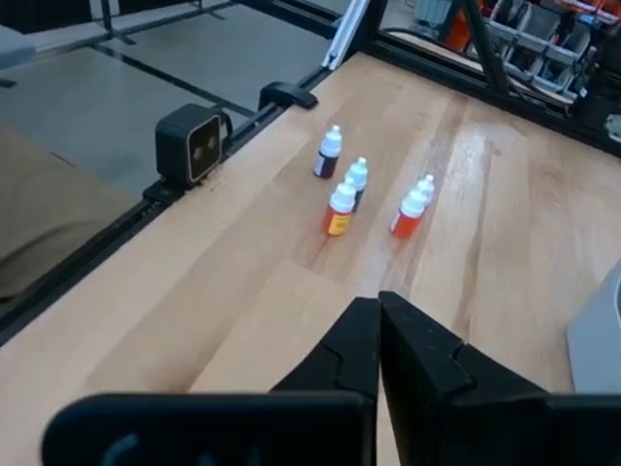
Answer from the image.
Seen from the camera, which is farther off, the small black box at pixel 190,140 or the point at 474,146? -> the point at 474,146
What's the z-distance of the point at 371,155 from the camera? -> 0.428 m
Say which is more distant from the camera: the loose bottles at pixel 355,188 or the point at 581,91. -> the point at 581,91
